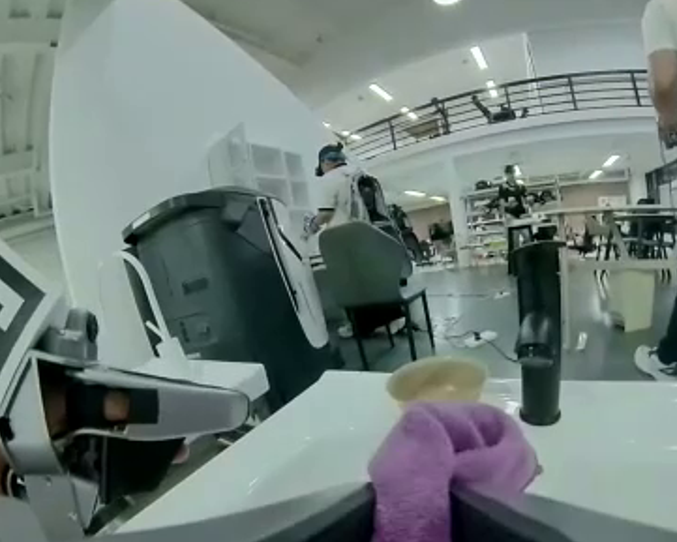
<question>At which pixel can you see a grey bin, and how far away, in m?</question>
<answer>(218, 287), 1.00 m</answer>
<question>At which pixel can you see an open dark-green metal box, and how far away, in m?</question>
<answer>no open dark-green metal box in this image</answer>
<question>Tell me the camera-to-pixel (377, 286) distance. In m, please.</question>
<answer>about 1.28 m</answer>
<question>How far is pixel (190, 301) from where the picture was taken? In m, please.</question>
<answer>about 1.02 m</answer>
